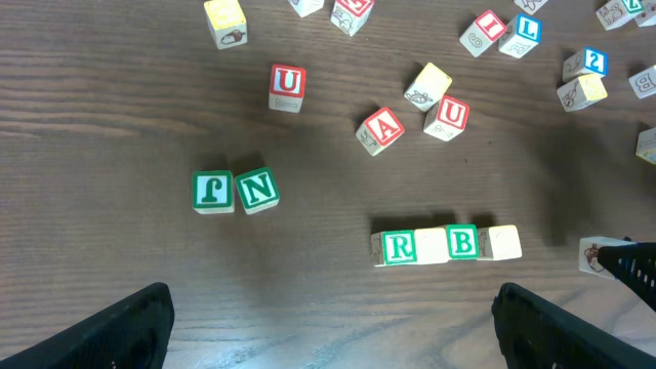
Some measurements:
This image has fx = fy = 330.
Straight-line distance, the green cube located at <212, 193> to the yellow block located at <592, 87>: 41.4 cm.
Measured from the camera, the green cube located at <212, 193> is 26.0 cm away.
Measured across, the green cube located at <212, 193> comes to 3.0 cm.
